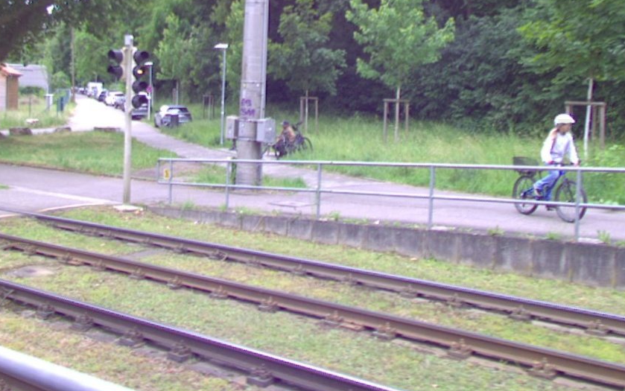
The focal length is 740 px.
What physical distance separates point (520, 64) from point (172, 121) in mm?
18077

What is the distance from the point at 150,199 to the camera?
1496 centimetres

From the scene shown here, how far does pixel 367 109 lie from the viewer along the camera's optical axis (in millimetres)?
41503

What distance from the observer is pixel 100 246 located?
35.9 feet

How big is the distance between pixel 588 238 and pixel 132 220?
7.38 m

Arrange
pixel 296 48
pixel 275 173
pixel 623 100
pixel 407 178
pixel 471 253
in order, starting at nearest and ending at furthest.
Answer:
pixel 471 253, pixel 407 178, pixel 275 173, pixel 623 100, pixel 296 48

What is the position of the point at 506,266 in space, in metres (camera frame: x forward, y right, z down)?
(9.96, 2.48, 0.88)

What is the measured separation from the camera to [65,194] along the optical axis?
15544 millimetres

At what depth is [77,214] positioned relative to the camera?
1308 centimetres

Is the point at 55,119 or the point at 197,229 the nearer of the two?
the point at 197,229

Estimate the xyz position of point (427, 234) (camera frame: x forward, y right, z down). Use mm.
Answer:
(10599, 1572, 524)

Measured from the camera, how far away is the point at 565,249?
31.2 feet

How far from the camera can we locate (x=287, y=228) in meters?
12.1

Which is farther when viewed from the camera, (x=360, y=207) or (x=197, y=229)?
(x=360, y=207)

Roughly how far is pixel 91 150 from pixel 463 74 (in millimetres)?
18044

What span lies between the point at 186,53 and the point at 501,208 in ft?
148

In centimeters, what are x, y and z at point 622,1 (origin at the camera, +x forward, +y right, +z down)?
(1574, 637, -391)

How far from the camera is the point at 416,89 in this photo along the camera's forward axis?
37.6 metres

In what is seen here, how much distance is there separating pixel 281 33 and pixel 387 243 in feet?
142

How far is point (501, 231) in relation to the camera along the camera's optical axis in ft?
32.8

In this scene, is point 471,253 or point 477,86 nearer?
point 471,253

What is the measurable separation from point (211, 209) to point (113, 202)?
238 centimetres

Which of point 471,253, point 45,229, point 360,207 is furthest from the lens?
point 360,207
